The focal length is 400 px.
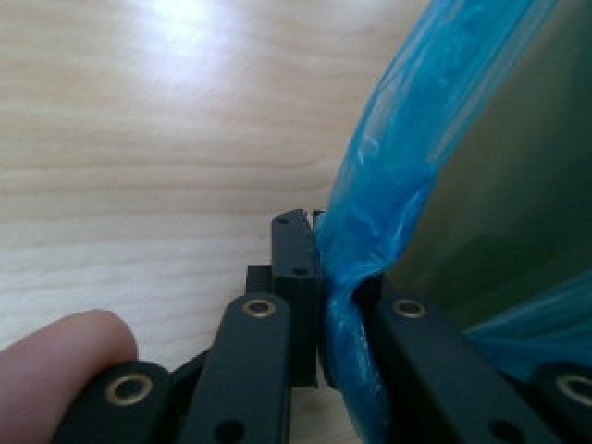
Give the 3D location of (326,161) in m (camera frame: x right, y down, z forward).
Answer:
(0.011, -0.023, 0.154)

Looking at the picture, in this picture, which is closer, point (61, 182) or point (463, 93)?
point (463, 93)

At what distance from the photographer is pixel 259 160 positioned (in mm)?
141

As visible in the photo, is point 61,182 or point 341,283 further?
point 61,182

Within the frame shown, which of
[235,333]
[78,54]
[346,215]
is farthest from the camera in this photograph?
[78,54]

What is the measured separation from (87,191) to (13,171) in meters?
0.019

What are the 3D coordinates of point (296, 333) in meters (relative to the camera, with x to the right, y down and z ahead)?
(0.000, 0.023, 0.082)

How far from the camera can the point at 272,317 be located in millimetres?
69

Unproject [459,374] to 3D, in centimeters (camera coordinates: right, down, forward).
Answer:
(2.3, 2.1, 5.7)

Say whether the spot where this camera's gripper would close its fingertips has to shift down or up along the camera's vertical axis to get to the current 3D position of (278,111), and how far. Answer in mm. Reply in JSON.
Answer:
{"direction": "up", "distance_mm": 51}

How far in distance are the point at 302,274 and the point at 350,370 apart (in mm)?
20

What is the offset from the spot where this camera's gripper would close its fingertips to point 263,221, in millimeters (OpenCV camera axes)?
(-14, -8, 14)

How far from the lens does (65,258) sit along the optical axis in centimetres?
9.8

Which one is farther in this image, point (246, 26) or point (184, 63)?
point (246, 26)

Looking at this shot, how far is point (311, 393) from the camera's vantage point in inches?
4.28

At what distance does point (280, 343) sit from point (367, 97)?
149mm

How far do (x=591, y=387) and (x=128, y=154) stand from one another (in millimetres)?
120

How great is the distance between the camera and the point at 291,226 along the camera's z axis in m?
0.098

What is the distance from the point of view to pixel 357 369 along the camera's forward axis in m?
0.075

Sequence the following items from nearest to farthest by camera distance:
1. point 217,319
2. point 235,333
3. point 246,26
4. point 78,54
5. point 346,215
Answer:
point 235,333 < point 346,215 < point 217,319 < point 78,54 < point 246,26

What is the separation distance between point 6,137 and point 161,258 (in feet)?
0.182

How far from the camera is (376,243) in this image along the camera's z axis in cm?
8.2

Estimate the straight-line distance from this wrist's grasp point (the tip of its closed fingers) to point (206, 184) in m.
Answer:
0.039

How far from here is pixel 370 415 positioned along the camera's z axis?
2.82 inches

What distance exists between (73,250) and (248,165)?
0.062 meters

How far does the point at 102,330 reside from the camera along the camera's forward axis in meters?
0.062

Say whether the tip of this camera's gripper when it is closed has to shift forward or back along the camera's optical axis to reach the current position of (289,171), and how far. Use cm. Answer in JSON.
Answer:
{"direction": "forward", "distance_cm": 3.0}
